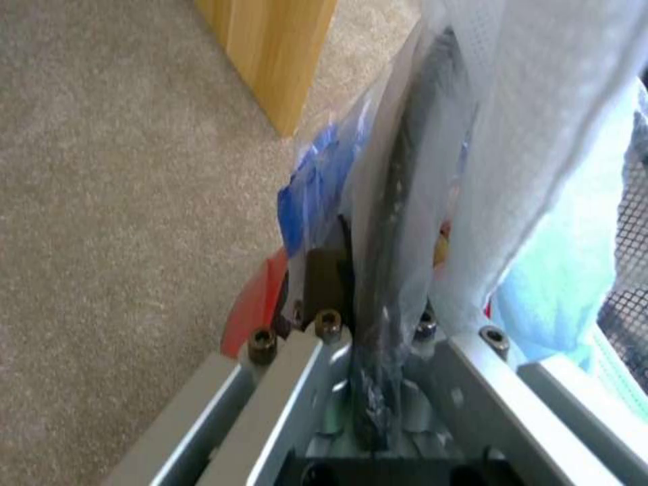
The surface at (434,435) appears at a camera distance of 9.6 cm.
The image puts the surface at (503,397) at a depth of 6.8 cm.
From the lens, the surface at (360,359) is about 9.2 cm away.
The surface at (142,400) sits 33.0 cm from the camera.
